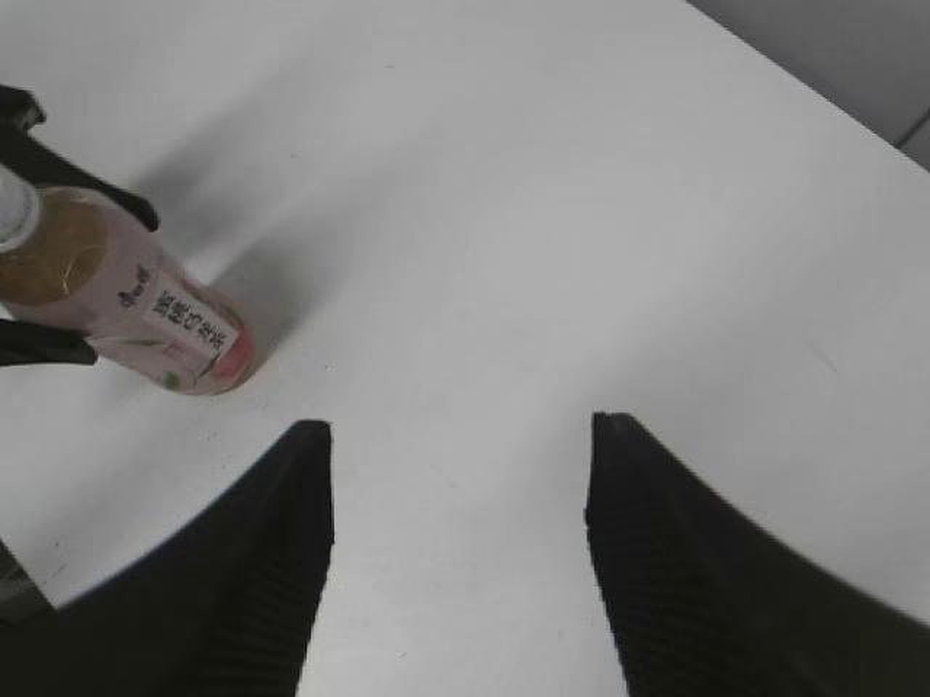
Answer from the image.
Input: Taking x to grow rightward, would the offset dx = x_centre - x_object for the bottle located at (82, 267) be negative or positive?
Output: positive
Input: If the gripper moves left in the camera's view, relative to the bottle located at (82, 267) is it heading away from it or toward it?
Output: toward it
Input: After a quarter turn to the left, which edge would the white cap located at (21, 206) be closer to, the top or bottom?
Output: bottom
Input: Fill the blank with left or right so the sentence is incorrect for the camera view: 'The gripper is not to the ___ of the white cap located at (21, 206).'
Output: right
